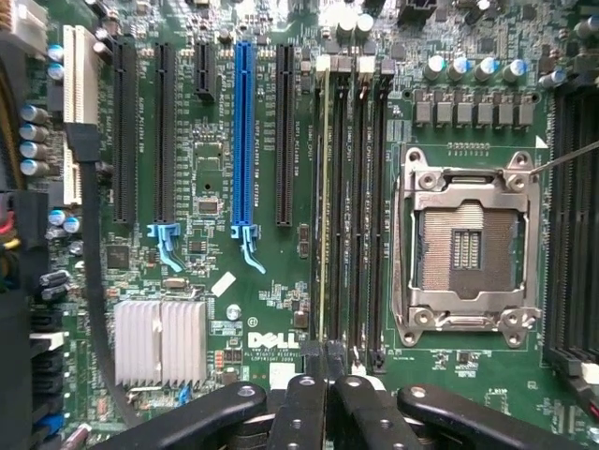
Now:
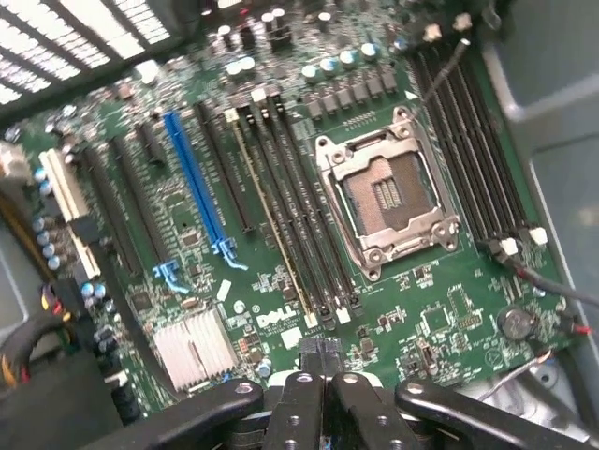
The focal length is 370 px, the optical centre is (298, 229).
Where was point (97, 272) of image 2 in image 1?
[78, 200]
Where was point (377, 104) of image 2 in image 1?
[497, 138]
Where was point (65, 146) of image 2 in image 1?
[100, 31]
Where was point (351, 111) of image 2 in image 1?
[463, 133]
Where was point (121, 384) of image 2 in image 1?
[51, 348]
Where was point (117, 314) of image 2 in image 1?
[81, 261]
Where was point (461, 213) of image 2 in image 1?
[542, 307]
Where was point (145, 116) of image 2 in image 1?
[214, 36]
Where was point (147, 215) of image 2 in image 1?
[167, 156]
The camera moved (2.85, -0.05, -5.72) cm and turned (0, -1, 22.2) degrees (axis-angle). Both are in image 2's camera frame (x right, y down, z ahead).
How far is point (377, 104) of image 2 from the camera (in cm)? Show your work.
In image 1: (497, 138)
Lens distortion: small
Without the rotation = (497, 138) rotated by (0, 1, -22.2) degrees = (455, 67)
Shift in x = 455 - 377 = 78 px
Pixels from centre = 455 - 298 = 157 px
Depth = (focal length * move right - pixels from centre * move ahead) / shift = (370 * 2.85 - 157 * (-5.72)) / 78 = (1054.5 - (-898.04)) / 78 = 1952.54 / 78 = 25.0 cm
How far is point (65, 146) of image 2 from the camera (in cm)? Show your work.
In image 1: (100, 31)
Lens distortion: small
Without the rotation = (100, 31) rotated by (0, 1, -22.2) degrees = (49, 120)
Shift in y = 120 - 146 = -26 px
Pixels from centre = 120 - 229 = -109 px
Depth = (focal length * move down - pixels from centre * move ahead) / shift = (370 * (-0.05) - (-109) * (-5.72)) / (-26) = (-18.5 - 623.48) / (-26) = -641.98 / (-26) = 24.7 cm
